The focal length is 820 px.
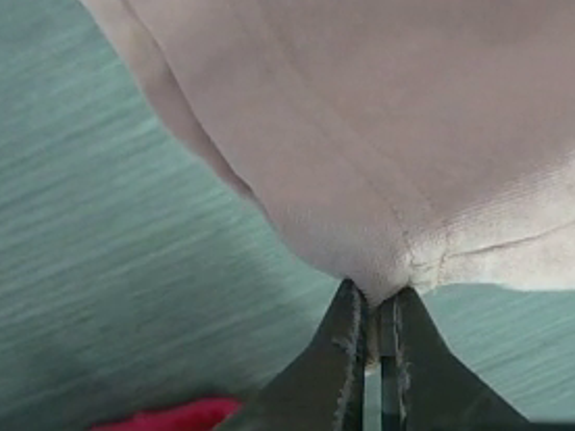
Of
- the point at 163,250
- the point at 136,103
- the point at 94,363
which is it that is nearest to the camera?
the point at 136,103

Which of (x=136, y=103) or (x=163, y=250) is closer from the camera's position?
(x=136, y=103)

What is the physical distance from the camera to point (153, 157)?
0.743ft

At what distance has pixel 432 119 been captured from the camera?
21.1 cm

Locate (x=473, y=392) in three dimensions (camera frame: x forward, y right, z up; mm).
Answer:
(90, 21, -20)

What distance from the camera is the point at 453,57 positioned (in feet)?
0.684

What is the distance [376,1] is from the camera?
0.663ft

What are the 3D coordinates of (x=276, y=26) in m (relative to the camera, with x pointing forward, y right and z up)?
(0.204, -0.002, 0.047)

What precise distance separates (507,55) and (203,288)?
11.7cm

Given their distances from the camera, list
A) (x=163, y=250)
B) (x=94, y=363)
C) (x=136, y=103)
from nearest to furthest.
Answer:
(x=136, y=103), (x=163, y=250), (x=94, y=363)

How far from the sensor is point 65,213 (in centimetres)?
23.6

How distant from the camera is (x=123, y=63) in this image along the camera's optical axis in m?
0.208

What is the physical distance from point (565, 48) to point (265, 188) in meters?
0.087

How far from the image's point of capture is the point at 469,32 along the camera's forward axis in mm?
207

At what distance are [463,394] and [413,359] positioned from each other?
13mm

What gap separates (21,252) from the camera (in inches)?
9.61

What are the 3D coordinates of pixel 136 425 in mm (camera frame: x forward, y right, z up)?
(288, -50, -71)

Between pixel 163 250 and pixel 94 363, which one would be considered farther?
pixel 94 363

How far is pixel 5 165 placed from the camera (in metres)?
0.225

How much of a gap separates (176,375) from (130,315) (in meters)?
0.032

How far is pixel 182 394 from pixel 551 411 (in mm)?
142

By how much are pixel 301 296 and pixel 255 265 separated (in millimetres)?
20
